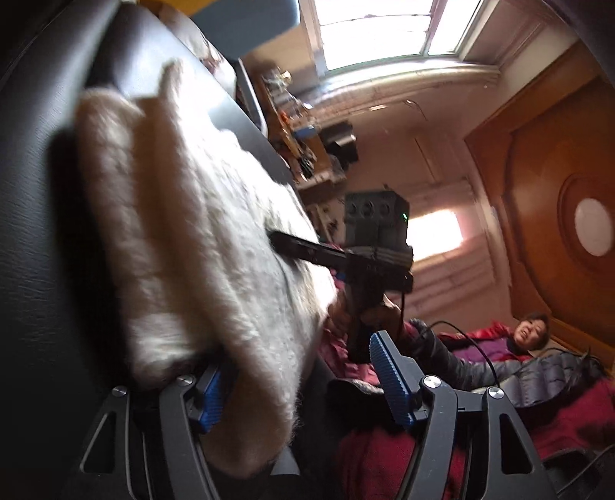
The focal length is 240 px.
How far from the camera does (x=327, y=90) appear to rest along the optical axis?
1412 millimetres

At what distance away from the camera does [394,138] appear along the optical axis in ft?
9.236

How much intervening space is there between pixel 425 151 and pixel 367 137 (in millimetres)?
898

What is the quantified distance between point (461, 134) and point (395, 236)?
3.528 meters

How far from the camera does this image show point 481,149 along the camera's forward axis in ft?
7.245

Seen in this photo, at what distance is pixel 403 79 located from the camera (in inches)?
49.96

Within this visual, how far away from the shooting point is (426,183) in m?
2.865

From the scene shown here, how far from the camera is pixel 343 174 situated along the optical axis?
2536 millimetres

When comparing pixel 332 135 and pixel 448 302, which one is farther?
pixel 448 302

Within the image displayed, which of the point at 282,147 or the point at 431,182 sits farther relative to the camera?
the point at 431,182

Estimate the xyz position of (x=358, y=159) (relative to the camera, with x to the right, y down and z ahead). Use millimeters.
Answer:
(670, -1440, 2888)

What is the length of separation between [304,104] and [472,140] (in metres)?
2.452

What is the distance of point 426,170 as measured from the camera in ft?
9.265

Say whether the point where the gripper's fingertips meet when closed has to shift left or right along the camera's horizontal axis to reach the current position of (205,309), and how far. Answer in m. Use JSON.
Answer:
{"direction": "left", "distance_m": 0.047}

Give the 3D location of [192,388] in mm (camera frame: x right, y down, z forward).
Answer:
(-46, 49, 77)

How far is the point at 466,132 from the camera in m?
2.298

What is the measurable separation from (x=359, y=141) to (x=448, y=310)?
8.817ft

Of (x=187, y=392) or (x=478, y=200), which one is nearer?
(x=187, y=392)

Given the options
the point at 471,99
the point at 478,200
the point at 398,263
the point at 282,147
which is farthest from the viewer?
the point at 478,200

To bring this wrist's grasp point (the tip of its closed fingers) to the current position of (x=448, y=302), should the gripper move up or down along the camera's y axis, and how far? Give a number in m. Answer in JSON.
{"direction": "down", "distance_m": 0.488}

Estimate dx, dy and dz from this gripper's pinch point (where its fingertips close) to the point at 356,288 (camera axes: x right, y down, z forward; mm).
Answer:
(55, -10, 138)

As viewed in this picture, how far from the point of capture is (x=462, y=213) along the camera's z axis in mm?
2809

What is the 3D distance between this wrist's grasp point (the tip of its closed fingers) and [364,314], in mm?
170

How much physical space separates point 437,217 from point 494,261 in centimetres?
117.6

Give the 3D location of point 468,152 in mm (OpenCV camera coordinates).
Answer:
(2262, -1613, 2489)

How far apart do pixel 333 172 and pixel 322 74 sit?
3.850 ft

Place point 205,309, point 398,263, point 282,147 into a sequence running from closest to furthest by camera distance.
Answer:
point 205,309
point 398,263
point 282,147
